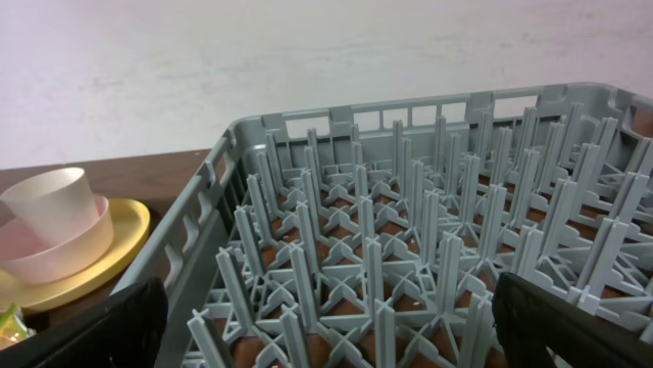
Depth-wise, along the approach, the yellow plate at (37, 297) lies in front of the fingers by 7 inches.
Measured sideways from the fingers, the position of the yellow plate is 11 inches to the left.
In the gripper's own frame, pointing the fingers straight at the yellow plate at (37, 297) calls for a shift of 11 inches to the left and 7 inches down.
